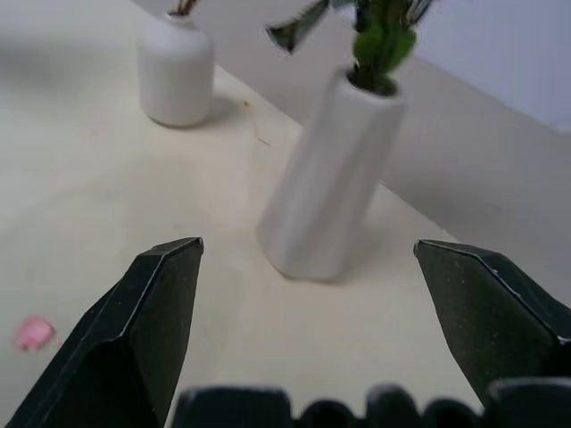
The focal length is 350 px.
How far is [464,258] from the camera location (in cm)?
7.9

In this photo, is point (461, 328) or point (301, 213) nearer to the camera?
point (461, 328)

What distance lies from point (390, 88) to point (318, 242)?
0.108 m

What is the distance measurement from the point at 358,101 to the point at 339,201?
0.062 metres

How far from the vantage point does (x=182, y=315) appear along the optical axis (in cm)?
8.5

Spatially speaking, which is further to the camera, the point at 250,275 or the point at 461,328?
the point at 250,275

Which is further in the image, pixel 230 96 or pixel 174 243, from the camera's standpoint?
pixel 230 96

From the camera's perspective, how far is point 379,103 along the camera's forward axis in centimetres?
18.3

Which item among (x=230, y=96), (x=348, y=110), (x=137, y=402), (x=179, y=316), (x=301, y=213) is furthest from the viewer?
(x=230, y=96)

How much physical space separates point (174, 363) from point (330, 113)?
0.157 meters

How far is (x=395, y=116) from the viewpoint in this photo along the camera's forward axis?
19.1 centimetres

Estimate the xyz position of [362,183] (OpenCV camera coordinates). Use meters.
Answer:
(0.049, -0.018, 0.214)

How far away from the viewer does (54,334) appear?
0.671ft

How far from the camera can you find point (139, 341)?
0.199 ft

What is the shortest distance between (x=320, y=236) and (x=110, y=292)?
0.602 feet

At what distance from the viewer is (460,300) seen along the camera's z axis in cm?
8.1

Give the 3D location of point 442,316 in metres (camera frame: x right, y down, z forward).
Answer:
(0.041, 0.026, 0.089)

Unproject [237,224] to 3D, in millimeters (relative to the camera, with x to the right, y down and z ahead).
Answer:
(-36, 9, 295)

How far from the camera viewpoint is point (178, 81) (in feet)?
1.052

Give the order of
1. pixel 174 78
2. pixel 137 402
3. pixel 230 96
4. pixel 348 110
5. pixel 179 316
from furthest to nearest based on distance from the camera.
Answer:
pixel 230 96
pixel 174 78
pixel 348 110
pixel 179 316
pixel 137 402

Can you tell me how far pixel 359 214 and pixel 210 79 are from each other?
0.689 feet

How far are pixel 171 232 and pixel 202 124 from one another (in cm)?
15.3

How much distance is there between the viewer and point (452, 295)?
0.084 meters
